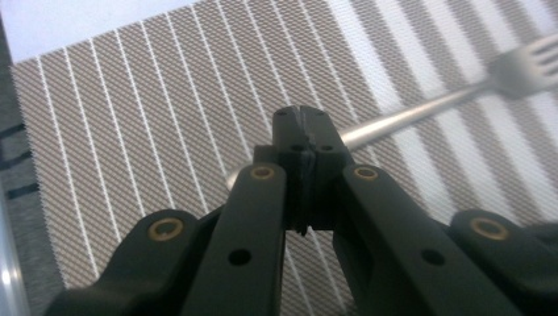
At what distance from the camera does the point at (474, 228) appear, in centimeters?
About 6cm
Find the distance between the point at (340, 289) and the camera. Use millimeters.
About 114mm
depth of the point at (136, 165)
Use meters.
About 0.12m
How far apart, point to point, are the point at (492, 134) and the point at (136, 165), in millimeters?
About 158mm
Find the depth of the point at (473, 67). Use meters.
About 0.13m
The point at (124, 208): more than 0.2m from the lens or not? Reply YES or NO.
NO
